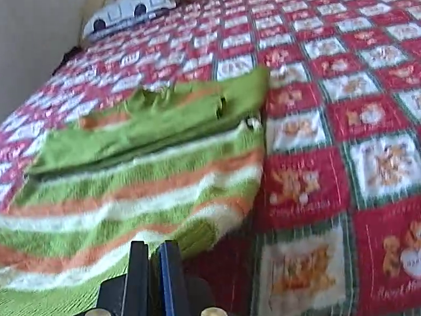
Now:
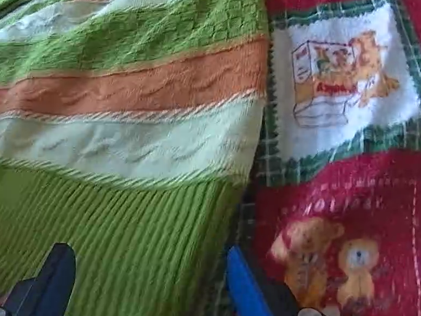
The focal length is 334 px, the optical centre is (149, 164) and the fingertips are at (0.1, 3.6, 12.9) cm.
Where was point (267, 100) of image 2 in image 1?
[253, 293]
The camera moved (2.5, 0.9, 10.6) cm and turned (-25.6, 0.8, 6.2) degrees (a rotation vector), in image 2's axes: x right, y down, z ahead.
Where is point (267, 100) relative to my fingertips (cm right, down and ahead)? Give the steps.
Match in image 1: (253, 293)
Lens distortion: too large to triangulate
Estimated depth ≈ 14.7 cm
Right of the camera ≈ 5.5 cm
Down from the camera ≈ -3.0 cm
Offset = (right, down, depth) - fingertips = (5.5, -3.0, 14.7) - (0.1, 3.6, 12.9) = (5.4, -6.6, 1.8) cm
Is that point where the fingertips would close? no
